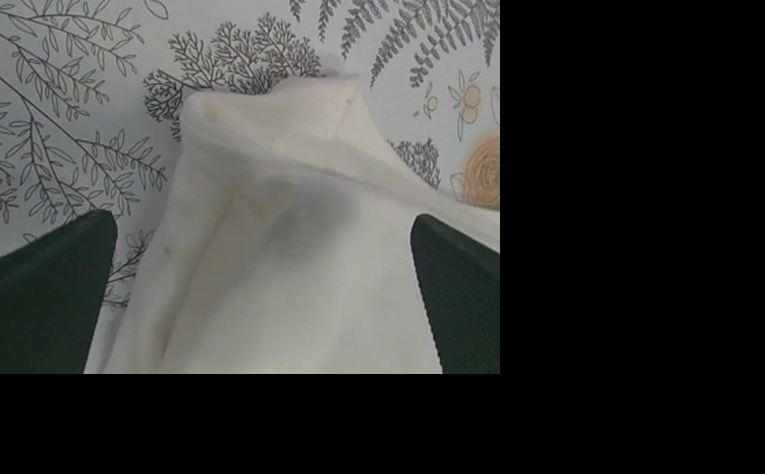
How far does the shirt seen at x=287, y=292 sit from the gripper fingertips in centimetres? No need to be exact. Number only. 4
